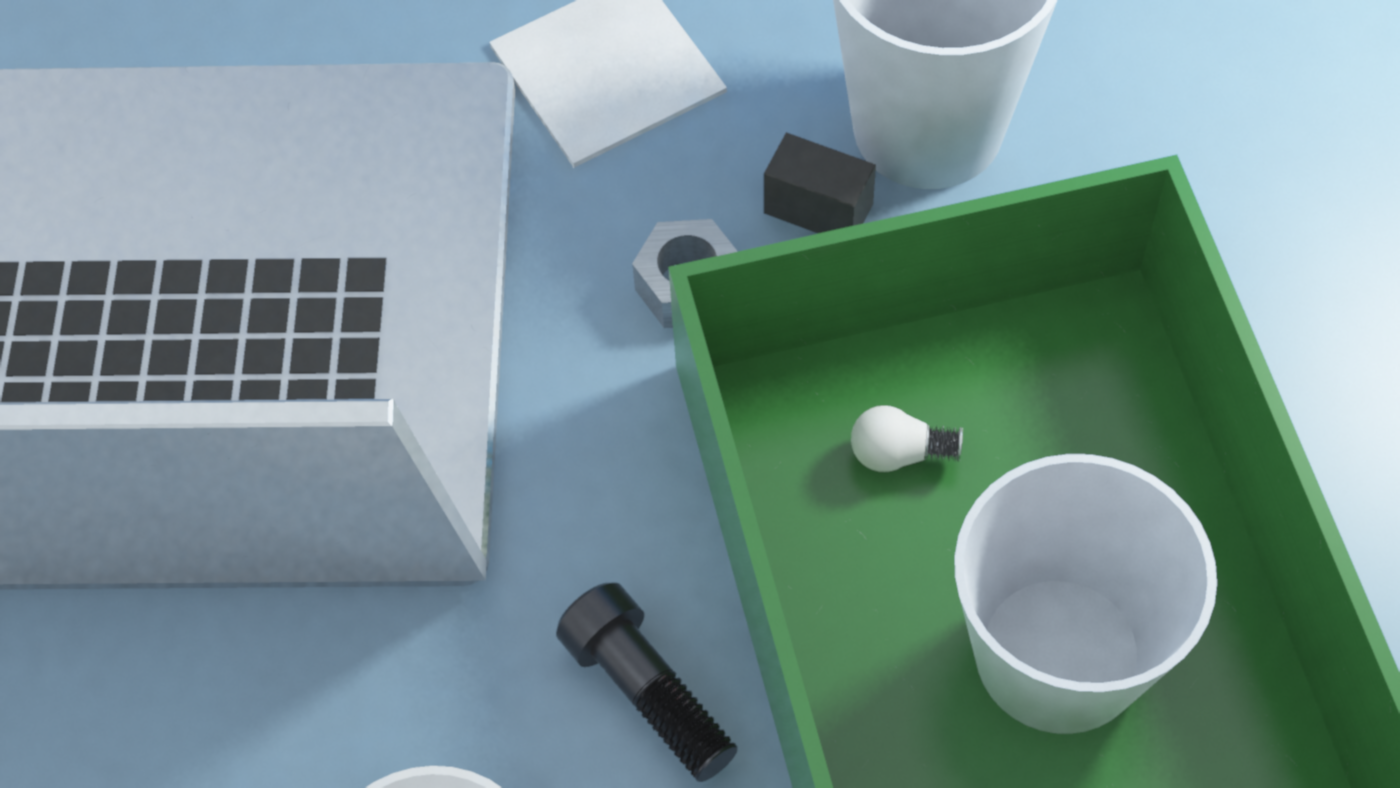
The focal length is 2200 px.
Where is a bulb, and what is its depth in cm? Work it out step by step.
Pixel: (900, 440)
Endpoints: (851, 439), (961, 439)
Span in the image = 961 − 851 = 110 px
Real span ≈ 4.3 cm
Depth = focal length × real span ÷ span in the image = 2200 × 4.3 ÷ 110 = 86.0 cm
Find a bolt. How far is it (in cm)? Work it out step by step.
Pixel: (643, 676)
Endpoints: (577, 598), (723, 768)
Span in the image = √((723 − 577)² + (768 − 598)²) = 224 px
Real span ≈ 8.2 cm
Depth = focal length × real span ÷ span in the image = 2200 × 8.2 ÷ 224 = 80.5 cm
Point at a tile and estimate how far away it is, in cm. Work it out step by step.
Pixel: (606, 72)
Endpoints: (531, 105), (683, 30)
Span in the image = √((683 − 531)² + (105 − 30)²) = 169 px
Real span ≈ 7.6 cm
Depth = focal length × real span ÷ span in the image = 2200 × 7.6 ÷ 169 = 98.9 cm
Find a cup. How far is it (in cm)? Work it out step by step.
Pixel: (1080, 588)
Endpoints: (1056, 456), (1120, 712)
Span in the image = √((1120 − 1056)² + (712 − 456)²) = 264 px
Real span ≈ 9.1 cm
Depth = focal length × real span ÷ span in the image = 2200 × 9.1 ÷ 264 = 75.8 cm
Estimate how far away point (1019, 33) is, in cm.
82.7
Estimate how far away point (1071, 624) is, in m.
0.82
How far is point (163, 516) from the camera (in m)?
0.73
